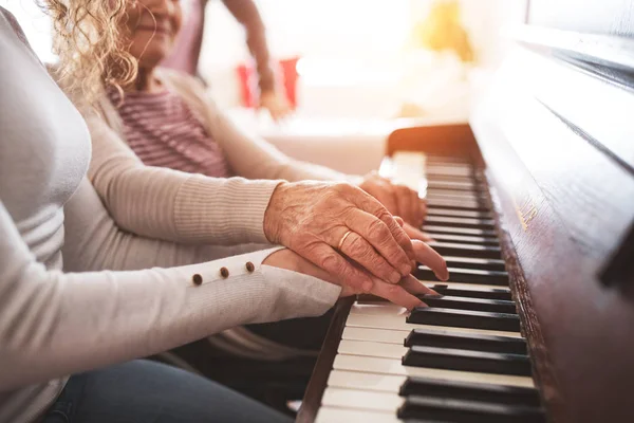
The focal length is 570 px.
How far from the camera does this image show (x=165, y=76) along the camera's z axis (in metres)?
1.33

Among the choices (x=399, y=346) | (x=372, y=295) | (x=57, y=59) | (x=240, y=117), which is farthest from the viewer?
(x=240, y=117)

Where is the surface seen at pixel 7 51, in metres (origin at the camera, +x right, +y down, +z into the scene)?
(-0.33, -0.17, 0.60)

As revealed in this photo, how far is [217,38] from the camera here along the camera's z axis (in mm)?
3311

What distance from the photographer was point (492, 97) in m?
1.31

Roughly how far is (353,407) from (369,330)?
0.15m

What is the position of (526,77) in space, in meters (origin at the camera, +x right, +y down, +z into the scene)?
(0.39, -0.25, 1.05)

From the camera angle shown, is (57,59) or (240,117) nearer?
(57,59)

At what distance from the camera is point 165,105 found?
122 cm

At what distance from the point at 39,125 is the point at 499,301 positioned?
0.56 meters

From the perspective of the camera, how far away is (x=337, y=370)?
1.91 ft

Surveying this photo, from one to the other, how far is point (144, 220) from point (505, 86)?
0.80m

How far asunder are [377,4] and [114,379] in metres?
2.80

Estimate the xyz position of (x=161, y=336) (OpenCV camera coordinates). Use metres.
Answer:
(-0.16, 0.13, 0.58)

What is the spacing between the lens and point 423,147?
1482 mm

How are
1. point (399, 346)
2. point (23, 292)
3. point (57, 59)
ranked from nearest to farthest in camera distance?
point (23, 292) → point (399, 346) → point (57, 59)

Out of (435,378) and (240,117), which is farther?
(240,117)

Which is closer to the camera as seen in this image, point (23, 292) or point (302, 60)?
point (23, 292)

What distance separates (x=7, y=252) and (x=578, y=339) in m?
0.50

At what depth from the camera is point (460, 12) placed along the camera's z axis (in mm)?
2479

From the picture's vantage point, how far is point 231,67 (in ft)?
10.5

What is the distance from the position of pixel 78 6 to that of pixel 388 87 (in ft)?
7.95

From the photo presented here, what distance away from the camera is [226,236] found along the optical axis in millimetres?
855
